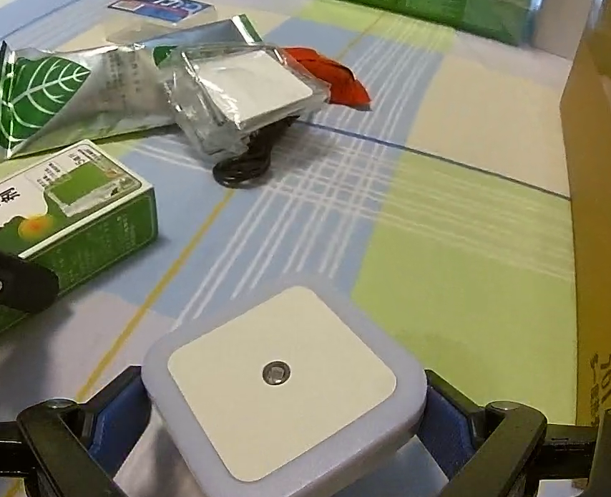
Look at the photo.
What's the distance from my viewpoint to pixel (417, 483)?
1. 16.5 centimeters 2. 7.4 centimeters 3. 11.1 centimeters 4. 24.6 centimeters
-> 1
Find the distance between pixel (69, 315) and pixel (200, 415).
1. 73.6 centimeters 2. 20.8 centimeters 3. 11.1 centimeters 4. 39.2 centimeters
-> 3
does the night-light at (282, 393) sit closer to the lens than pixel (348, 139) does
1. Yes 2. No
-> 1
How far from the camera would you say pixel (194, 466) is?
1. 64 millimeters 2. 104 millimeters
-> 2
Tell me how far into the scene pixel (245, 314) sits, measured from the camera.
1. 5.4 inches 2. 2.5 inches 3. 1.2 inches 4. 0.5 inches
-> 1
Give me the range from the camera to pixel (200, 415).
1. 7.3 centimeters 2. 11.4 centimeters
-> 2
